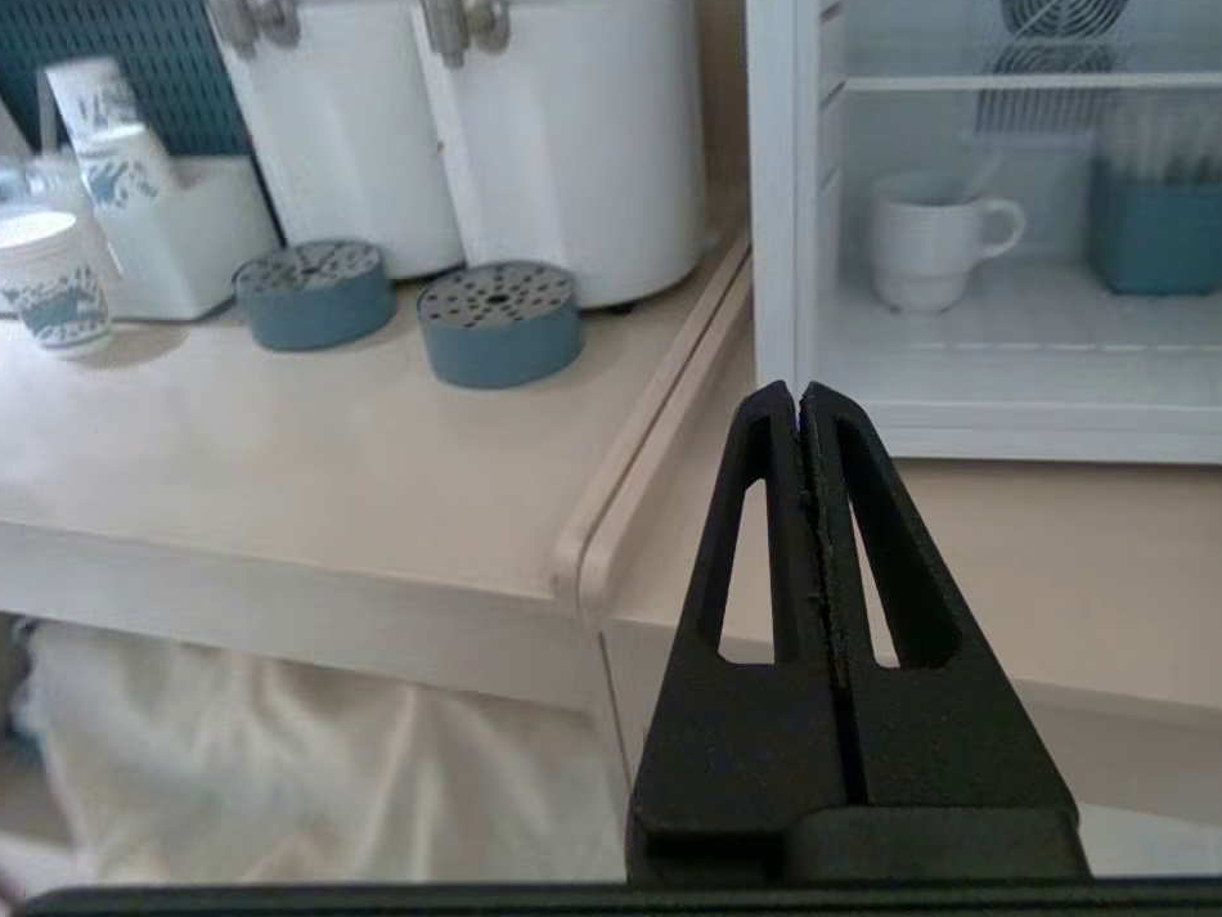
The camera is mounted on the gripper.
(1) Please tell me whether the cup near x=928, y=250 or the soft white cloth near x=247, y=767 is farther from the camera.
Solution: The soft white cloth.
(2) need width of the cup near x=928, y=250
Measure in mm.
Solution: 90 millimeters.
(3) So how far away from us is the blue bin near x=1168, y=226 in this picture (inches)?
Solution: 20.4 inches.
